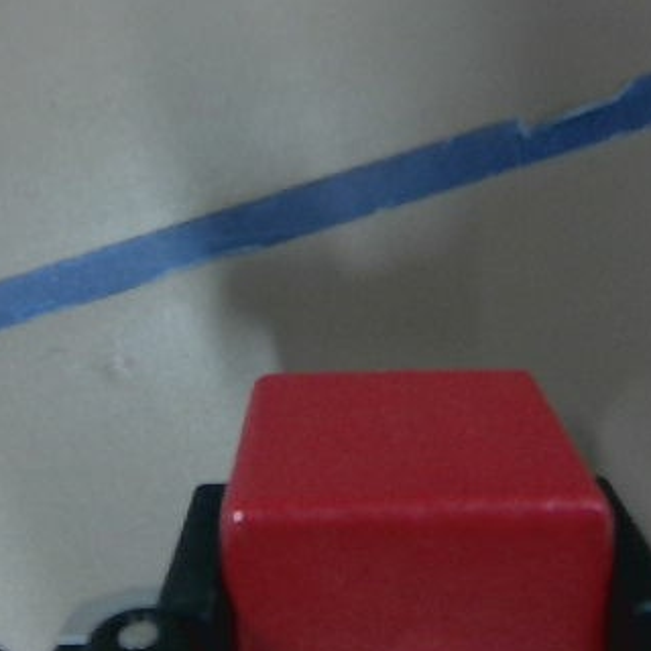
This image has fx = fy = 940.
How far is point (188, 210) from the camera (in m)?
0.194
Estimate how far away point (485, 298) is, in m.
0.192
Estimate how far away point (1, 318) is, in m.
0.200
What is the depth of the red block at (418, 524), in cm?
12.6
